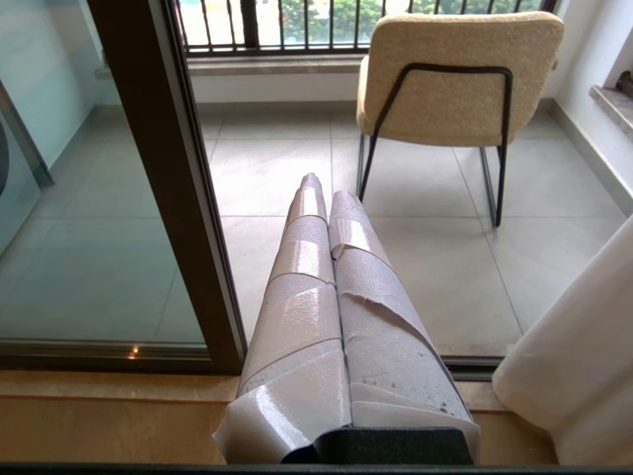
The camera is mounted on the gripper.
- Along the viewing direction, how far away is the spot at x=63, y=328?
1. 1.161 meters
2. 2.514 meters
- 1
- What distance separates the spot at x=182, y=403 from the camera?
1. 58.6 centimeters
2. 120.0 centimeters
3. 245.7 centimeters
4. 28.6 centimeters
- 2
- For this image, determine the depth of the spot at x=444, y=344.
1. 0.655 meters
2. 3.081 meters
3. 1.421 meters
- 3
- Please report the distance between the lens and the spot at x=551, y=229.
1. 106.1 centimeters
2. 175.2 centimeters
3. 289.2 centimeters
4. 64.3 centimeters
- 2
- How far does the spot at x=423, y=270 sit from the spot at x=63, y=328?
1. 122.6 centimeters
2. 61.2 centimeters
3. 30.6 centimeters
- 1
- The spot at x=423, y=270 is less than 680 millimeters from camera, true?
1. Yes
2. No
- 2
